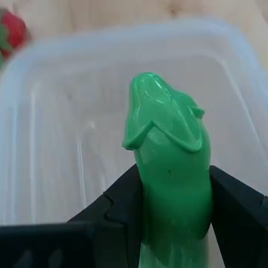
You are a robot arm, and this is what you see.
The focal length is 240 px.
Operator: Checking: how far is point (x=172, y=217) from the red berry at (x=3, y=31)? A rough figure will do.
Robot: approximately 17 centimeters
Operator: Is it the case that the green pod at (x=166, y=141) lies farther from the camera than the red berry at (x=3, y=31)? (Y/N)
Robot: N
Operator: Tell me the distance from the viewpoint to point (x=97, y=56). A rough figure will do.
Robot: approximately 13 centimeters
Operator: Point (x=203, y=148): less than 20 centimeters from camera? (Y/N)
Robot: Y
